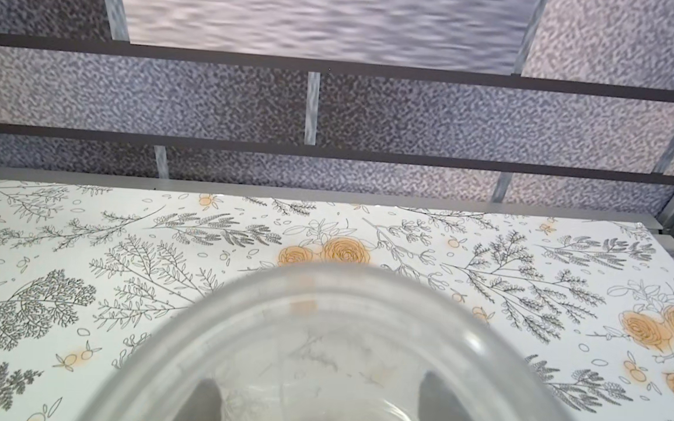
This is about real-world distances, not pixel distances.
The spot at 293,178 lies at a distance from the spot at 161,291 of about 178 mm.
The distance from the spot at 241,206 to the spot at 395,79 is 180 mm.
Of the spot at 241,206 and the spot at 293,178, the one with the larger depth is the spot at 293,178.
